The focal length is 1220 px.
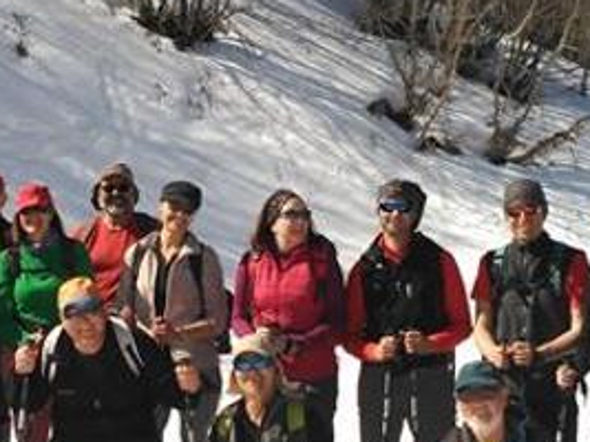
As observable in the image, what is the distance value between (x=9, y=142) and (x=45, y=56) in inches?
92.5

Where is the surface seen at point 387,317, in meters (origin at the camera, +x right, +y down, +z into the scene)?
(0.48, 0.51, 6.59)

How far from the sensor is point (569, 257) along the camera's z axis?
254 inches

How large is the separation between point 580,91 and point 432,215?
8253mm

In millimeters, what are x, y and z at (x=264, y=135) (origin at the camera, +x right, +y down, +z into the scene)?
(-492, -1317, 18856)

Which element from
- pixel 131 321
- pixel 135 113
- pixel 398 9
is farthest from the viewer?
pixel 398 9

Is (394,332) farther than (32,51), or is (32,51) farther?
(32,51)

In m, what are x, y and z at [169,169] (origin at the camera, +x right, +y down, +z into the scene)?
(-1.82, -0.75, 17.40)

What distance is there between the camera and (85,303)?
6118mm

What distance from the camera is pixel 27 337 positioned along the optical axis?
672cm

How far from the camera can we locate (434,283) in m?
6.57

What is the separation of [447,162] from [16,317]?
13.9 m

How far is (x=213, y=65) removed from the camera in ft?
65.1

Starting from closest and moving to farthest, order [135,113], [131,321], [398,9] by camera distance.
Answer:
[131,321], [135,113], [398,9]

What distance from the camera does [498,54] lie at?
22529mm

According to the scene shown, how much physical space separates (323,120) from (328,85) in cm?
133

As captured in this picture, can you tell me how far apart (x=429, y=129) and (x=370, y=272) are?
1393 centimetres

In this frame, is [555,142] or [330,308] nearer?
[330,308]

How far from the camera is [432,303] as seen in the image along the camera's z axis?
21.5 feet

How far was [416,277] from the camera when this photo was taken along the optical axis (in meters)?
6.57

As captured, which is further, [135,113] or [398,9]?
[398,9]

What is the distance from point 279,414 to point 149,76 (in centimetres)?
1374

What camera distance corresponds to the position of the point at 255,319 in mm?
6678
